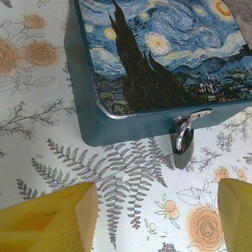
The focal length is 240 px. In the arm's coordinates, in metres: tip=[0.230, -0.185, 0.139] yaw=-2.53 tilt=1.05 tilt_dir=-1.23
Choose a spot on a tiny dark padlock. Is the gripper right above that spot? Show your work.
Tiny dark padlock: at (182, 141)
Going straight down, the gripper lands at: (91, 221)
Gap right in the picture ~ 0.066 m
Gap up in the picture ~ 0.065 m
Picture right, in the arm's axes = (cos(yaw), sin(yaw)) = (cos(-2.53), sin(-2.53)) = (-0.819, -0.574)
Picture up, in the arm's axes = (-sin(yaw), cos(yaw)) = (0.574, -0.819)
Move = gap right * picture right + gap up * picture up = 0.066 * (-0.819, -0.574) + 0.065 * (0.574, -0.819) = (-0.017, -0.091) m
New position = tip + move = (0.230, -0.185) + (-0.017, -0.091) = (0.213, -0.276) m
Distance to move = sqrt((-0.017)**2 + (-0.091)**2) = 0.093 m
Lined up (within 0.02 m)? 0.093 >= 0.02, so no
